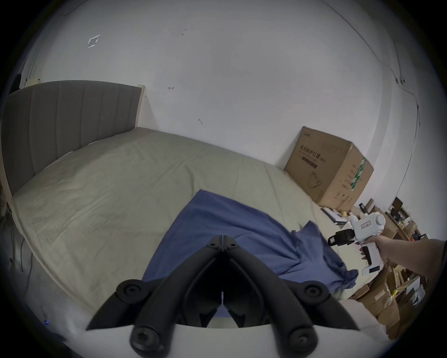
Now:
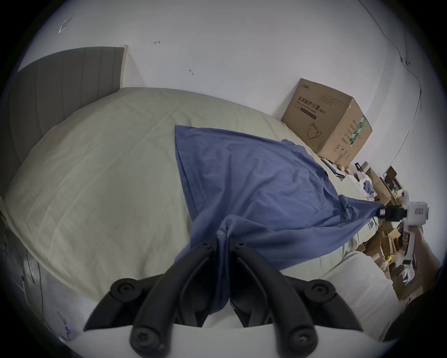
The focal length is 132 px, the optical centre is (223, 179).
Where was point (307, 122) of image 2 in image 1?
[308, 171]
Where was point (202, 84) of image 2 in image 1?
[210, 134]
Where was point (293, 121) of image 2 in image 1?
[295, 171]
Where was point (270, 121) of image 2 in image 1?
[271, 173]
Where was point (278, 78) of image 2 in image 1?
[281, 128]
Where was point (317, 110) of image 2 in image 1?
[318, 159]
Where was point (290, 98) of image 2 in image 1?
[292, 147]
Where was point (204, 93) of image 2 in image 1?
[211, 143]
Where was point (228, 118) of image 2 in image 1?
[229, 174]
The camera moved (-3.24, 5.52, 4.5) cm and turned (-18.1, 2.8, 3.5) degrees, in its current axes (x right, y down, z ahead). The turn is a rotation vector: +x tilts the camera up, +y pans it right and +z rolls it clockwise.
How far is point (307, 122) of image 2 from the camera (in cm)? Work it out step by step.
Match in image 1: (308, 171)
Lens distortion: too large to triangulate
Depth ≈ 84.6 cm
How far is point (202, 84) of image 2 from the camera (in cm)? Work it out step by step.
Match in image 1: (210, 134)
Lens distortion: too large to triangulate
Depth ≈ 87.9 cm
